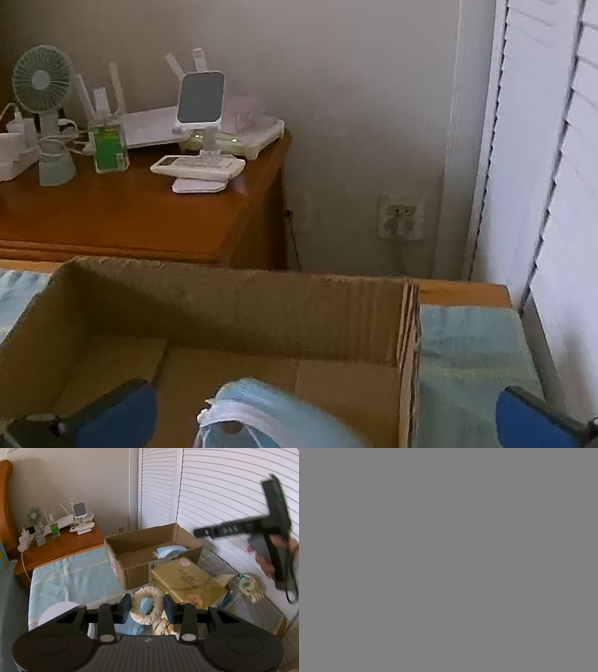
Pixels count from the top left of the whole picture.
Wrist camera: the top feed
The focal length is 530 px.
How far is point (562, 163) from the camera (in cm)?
36.8
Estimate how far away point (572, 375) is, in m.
0.320
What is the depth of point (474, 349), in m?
0.356
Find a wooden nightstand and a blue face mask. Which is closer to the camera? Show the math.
Wooden nightstand: at (120, 219), depth: about 64.0 cm
Blue face mask: at (276, 435), depth: about 24.7 cm
Compare the depths: 24.7 < 64.0
Closer to the camera: blue face mask
